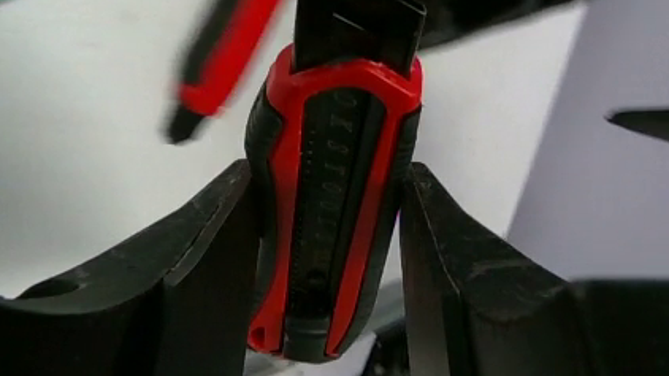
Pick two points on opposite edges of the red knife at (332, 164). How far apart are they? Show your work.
Physical size ≈ 3.4 cm
Opposite edges: (244, 142), (402, 182)
Apparent size = √((402 − 244)² + (182 − 142)²) = 163 px
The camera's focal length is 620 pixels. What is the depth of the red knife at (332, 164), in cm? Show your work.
Distance = focal length × physical size ÷ apparent size = 620 × 3.4 ÷ 163 = 12.9 cm
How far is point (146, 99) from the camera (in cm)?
29.0
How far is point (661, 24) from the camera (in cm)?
80.2
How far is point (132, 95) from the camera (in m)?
0.283
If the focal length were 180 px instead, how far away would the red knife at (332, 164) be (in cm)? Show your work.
Distance = focal length × physical size ÷ apparent size = 180 × 3.4 ÷ 163 = 3.8 cm
